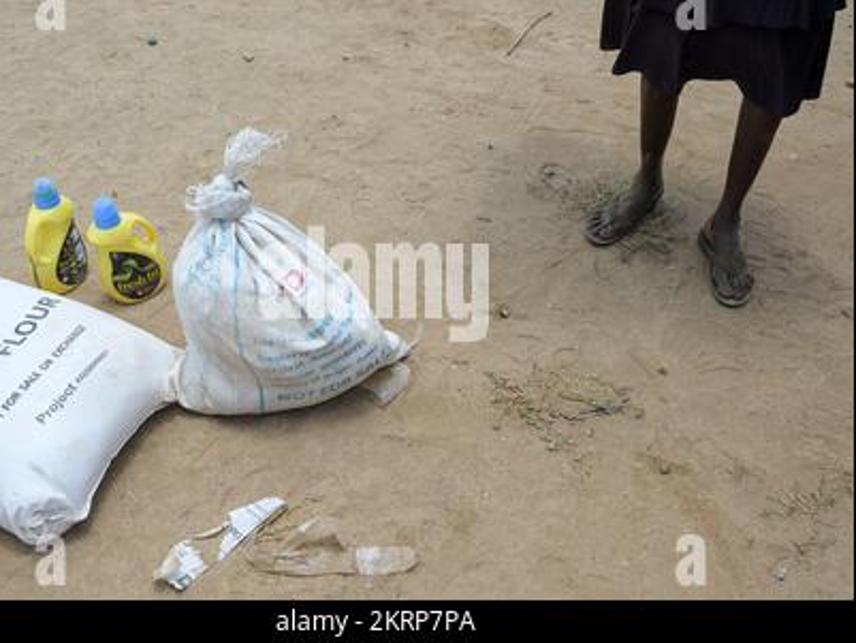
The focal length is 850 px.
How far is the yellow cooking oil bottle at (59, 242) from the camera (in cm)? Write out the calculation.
Edges: (37, 178), (67, 293)
Real size ≈ 31.2 cm
Apparent size = √((67 − 37)² + (293 − 178)²) = 119 px
Distance = focal length × real size / apparent size = 850 × 31.2 / 119 = 222.9 cm
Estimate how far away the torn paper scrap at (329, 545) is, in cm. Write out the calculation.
Edges: (250, 551), (416, 551)
Real size ≈ 32.5 cm
Apparent size = 416 − 250 = 166 px
Distance = focal length × real size / apparent size = 850 × 32.5 / 166 = 166.4 cm
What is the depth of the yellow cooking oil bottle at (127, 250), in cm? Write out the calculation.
Edges: (107, 195), (141, 303)
Real size ≈ 29.3 cm
Apparent size = √((141 − 107)² + (303 − 195)²) = 113 px
Distance = focal length × real size / apparent size = 850 × 29.3 / 113 = 220.4 cm
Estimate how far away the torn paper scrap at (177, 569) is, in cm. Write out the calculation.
Edges: (156, 581), (194, 543)
Real size ≈ 10.4 cm
Apparent size = √((194 − 156)² + (581 − 543)²) = 54 px
Distance = focal length × real size / apparent size = 850 × 10.4 / 54 = 163.7 cm
